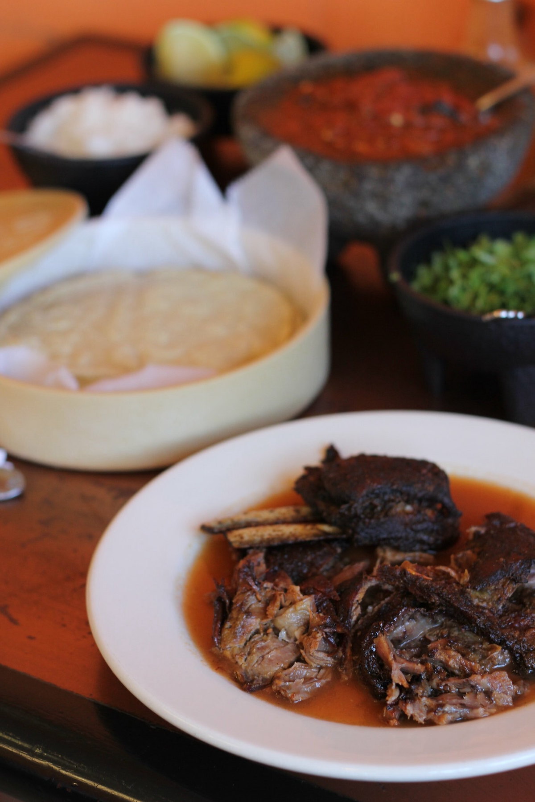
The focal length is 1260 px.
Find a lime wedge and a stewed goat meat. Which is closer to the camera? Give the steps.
Lime wedge: pixel (190, 53), depth: about 99.8 cm
Stewed goat meat: pixel (383, 501), depth: about 58.9 cm
Comparison: 58.9 < 99.8
Answer: stewed goat meat
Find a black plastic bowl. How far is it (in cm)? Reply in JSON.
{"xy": [96, 170], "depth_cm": 85.5}
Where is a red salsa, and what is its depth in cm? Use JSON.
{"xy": [376, 117], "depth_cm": 78.3}
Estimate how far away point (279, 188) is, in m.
0.768
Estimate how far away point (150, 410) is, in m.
0.644
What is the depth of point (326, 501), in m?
0.600
